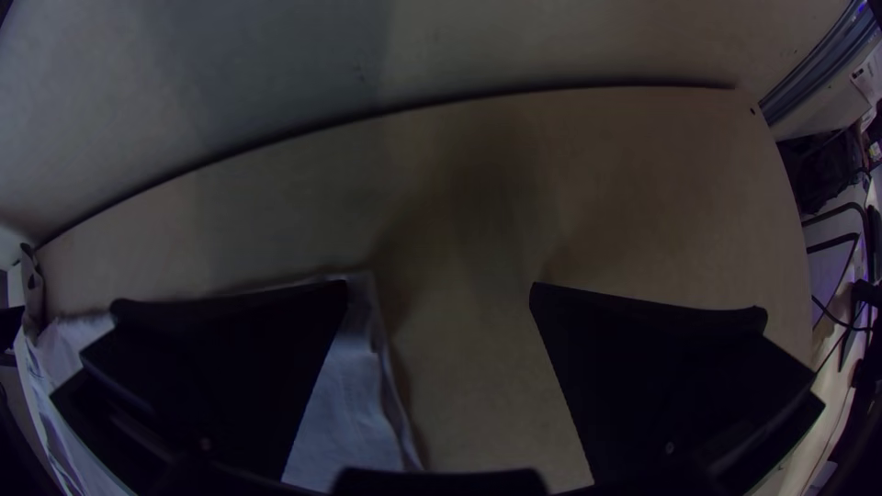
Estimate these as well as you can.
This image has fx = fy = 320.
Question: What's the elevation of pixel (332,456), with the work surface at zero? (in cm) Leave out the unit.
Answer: 0.0

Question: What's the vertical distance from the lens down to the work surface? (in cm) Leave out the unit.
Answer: 12.1

